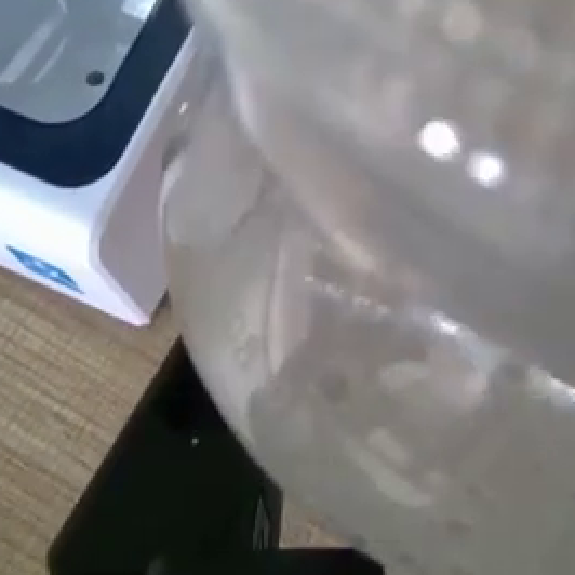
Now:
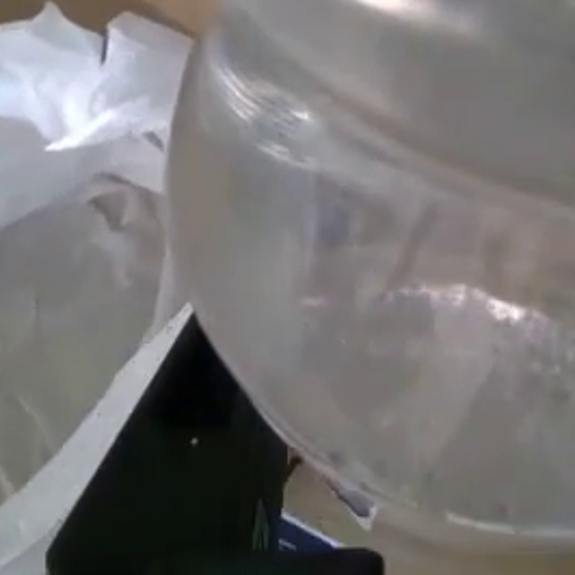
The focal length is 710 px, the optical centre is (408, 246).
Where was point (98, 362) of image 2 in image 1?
out of view
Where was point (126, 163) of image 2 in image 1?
out of view
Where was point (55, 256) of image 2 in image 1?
out of view
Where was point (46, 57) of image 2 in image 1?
out of view
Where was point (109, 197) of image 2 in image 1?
out of view
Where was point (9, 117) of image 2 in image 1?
out of view
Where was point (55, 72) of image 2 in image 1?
out of view
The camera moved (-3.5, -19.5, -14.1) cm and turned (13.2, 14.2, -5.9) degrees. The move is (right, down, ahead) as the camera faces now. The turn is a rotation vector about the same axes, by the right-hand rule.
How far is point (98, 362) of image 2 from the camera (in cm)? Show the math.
In image 1: out of view, so can't triangulate
Depth ≈ 39.0 cm
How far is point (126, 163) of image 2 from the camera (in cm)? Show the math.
In image 1: out of view, so can't triangulate
Depth ≈ 43.2 cm
